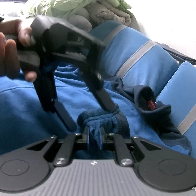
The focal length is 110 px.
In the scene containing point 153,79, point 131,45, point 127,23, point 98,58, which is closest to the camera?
point 98,58

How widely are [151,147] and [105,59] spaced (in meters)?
0.557

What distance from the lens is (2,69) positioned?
0.100 meters

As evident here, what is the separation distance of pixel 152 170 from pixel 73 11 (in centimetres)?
70.4

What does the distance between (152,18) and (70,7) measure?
0.712m

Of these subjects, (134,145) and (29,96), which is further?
(29,96)

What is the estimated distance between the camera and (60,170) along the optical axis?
47 mm

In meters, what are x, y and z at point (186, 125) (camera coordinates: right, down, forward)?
(0.350, 0.102, 0.330)

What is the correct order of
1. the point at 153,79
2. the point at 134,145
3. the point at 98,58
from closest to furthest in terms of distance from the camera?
1. the point at 134,145
2. the point at 98,58
3. the point at 153,79

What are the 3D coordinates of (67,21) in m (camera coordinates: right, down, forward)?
(-0.167, -0.441, 0.519)

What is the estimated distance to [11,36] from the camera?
0.108 metres

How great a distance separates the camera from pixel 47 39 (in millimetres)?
123

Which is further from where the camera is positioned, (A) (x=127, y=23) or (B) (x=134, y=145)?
(A) (x=127, y=23)

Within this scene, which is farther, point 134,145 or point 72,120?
point 72,120

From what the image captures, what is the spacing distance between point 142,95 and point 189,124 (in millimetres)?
238

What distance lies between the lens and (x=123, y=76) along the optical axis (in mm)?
519

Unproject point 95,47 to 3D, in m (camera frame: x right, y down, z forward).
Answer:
(-0.002, -0.050, 0.104)

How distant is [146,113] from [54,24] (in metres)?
0.327

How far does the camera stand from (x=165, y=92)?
0.422 metres

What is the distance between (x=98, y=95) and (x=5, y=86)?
0.209 m

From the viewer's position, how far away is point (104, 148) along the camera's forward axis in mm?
92

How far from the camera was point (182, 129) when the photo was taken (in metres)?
0.337

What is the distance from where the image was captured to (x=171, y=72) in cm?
43.4
